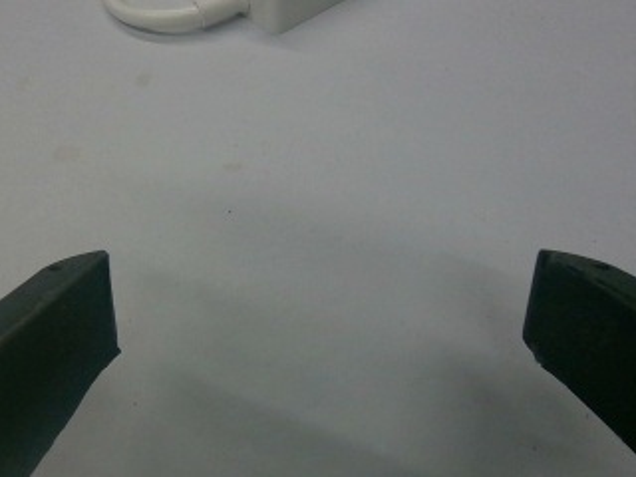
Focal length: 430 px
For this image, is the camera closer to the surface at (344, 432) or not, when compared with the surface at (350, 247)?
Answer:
Yep
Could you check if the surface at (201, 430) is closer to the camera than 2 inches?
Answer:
Nope
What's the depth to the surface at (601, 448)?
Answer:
4.2 inches
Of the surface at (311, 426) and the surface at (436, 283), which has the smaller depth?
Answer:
The surface at (311, 426)
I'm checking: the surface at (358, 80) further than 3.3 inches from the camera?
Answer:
Yep
